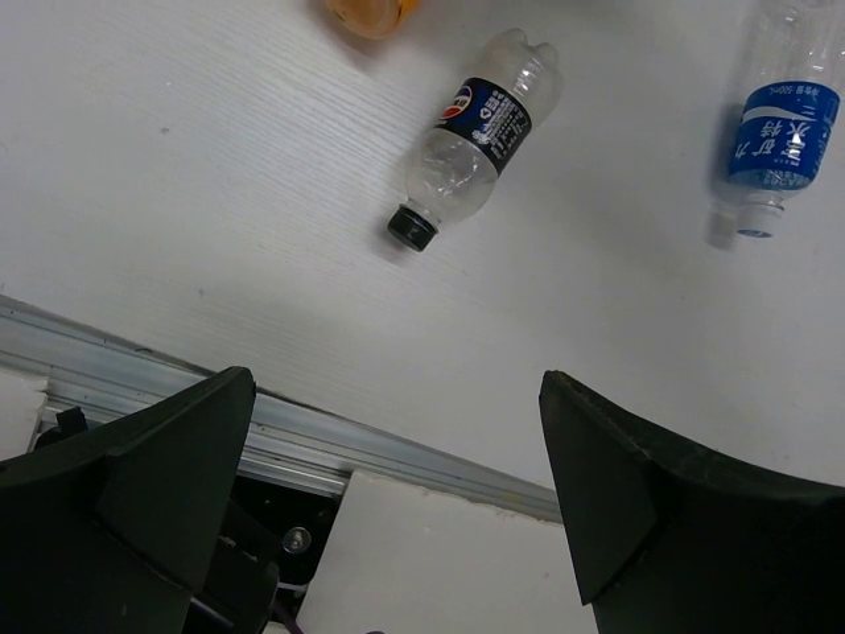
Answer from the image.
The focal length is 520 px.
in this photo, which way does the stubby orange bottle at <365, 23> have to slide to end up at the blue-labelled bottle at <790, 108>: right or left?
Answer: right
Say the robot moves its gripper 20 cm forward in the direction it's pointing. Would the fingertips end up past where they'd be level with the stubby orange bottle at <365, 23>?
Answer: no
